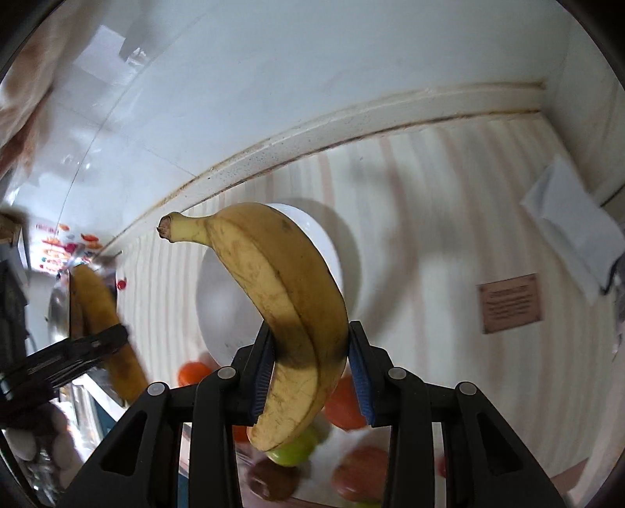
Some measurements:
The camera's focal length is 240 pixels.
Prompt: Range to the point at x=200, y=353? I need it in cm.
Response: 32.7 cm.

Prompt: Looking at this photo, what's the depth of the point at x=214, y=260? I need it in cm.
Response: 31.4 cm.

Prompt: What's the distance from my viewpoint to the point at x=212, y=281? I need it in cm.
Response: 31.5 cm.

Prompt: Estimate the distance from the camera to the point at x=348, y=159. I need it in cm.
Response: 27.7 cm.

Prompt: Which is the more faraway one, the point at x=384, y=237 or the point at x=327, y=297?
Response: The point at x=384, y=237.

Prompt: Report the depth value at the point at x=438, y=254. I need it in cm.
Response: 21.5 cm.

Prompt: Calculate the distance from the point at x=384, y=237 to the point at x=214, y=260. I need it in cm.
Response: 22.2 cm.

